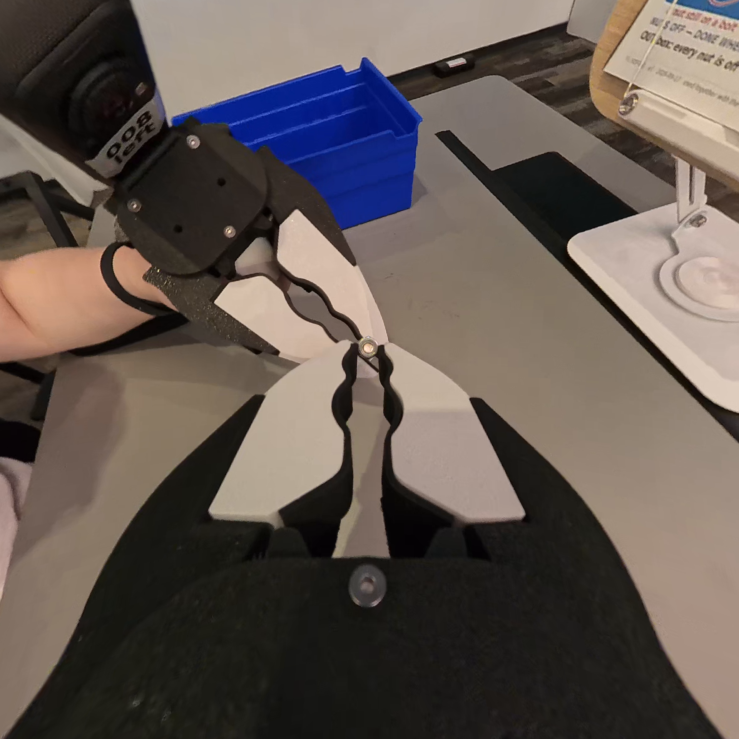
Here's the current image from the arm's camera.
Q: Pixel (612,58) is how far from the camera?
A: 0.232 m
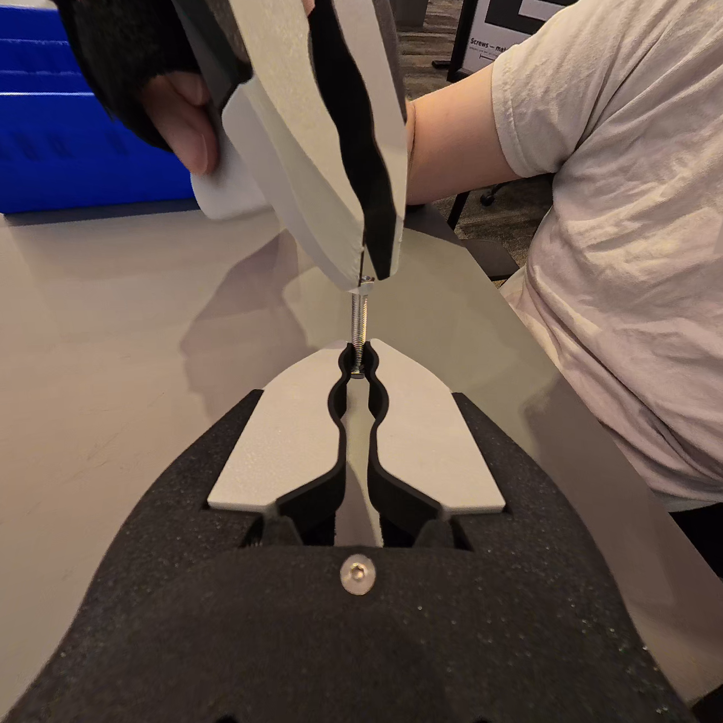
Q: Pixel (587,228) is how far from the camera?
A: 0.280 m
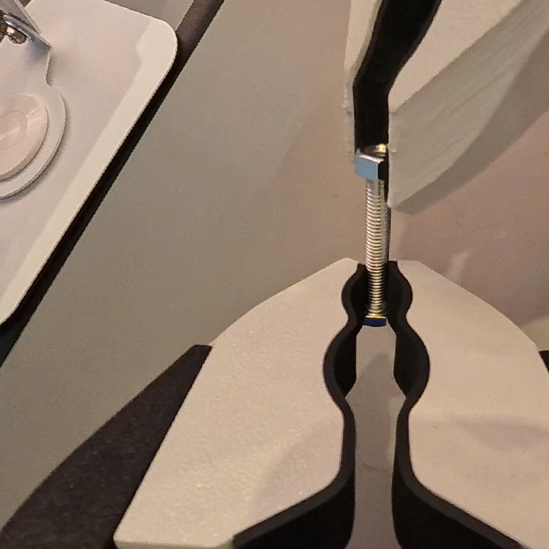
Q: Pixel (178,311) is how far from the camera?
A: 0.293 m
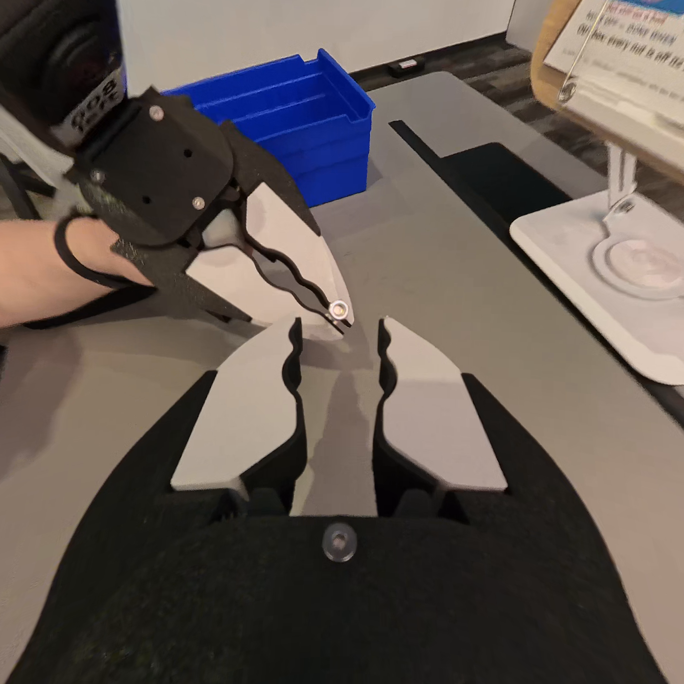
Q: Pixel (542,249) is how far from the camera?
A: 0.318 m
